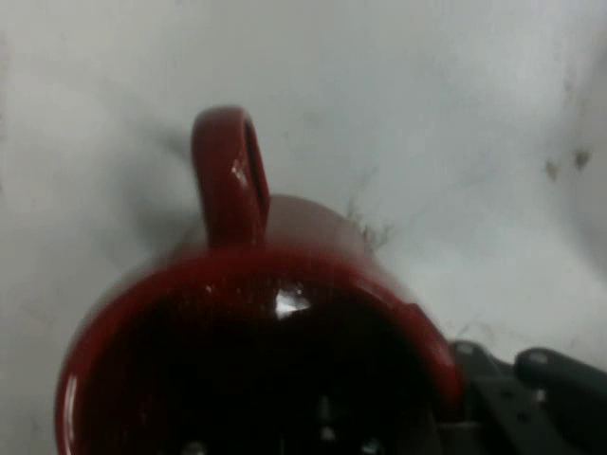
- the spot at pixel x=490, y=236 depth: 20.8 centimeters
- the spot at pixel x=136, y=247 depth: 21.1 centimeters
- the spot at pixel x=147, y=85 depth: 20.3 centimeters
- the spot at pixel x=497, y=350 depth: 21.3 centimeters
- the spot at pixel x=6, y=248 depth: 21.2 centimeters
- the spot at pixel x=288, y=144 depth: 20.4 centimeters
